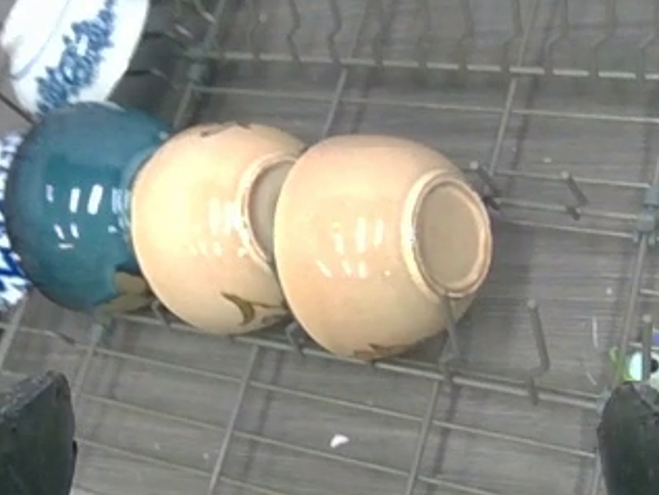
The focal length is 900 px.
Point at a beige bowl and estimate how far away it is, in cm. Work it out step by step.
Position in the image: (385, 227)
Edges: (383, 138), (383, 356)
Size in the image = 356 − 138 = 218 px
True size ≈ 10.4 cm
Distance = focal length × true size / size in the image = 900 × 10.4 / 218 = 42.9 cm
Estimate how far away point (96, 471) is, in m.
0.552
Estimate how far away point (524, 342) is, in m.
0.495
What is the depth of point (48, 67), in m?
0.540
